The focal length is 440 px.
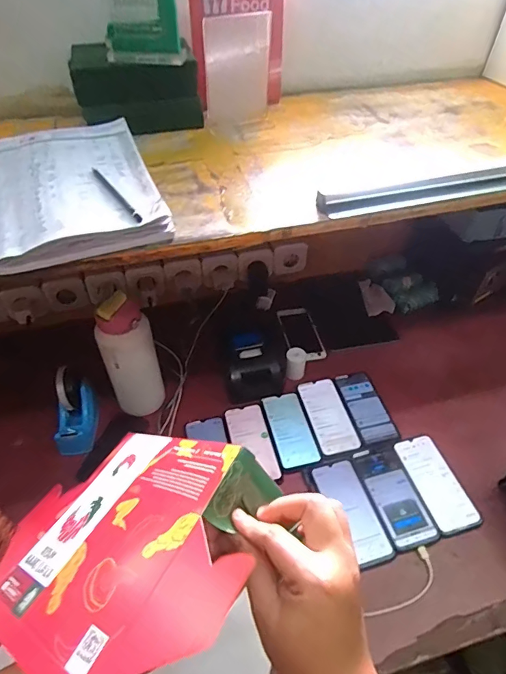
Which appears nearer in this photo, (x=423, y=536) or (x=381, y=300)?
(x=423, y=536)

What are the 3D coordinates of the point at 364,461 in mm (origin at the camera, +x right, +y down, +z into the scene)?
(194, 216, 764)

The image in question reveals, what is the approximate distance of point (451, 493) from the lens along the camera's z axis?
2.371ft

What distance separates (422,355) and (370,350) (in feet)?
0.342

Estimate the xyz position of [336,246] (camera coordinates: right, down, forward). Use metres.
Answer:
(0.192, -0.209, 1.012)

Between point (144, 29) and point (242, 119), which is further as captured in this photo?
point (242, 119)

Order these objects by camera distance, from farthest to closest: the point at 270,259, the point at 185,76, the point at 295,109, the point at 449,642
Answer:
the point at 270,259 → the point at 295,109 → the point at 185,76 → the point at 449,642

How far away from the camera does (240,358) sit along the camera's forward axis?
0.851 m

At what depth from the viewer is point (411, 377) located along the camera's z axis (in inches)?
34.70

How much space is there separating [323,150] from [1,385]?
0.705 m

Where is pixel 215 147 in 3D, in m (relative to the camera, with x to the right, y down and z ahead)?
(-0.057, -0.290, 0.670)

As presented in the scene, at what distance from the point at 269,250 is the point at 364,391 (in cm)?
36.5

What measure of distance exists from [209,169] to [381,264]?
564 mm

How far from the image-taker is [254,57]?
2.202ft

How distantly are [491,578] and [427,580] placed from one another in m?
0.098

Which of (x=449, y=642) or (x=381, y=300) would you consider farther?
(x=381, y=300)

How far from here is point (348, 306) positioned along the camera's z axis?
108.9cm

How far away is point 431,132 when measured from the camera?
719 mm

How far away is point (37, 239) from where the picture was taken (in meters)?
0.472

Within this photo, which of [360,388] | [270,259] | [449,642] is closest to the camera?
[449,642]

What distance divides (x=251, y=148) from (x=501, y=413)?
661 mm

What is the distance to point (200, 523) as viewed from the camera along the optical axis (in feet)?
0.980

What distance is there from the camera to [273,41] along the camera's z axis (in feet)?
2.344
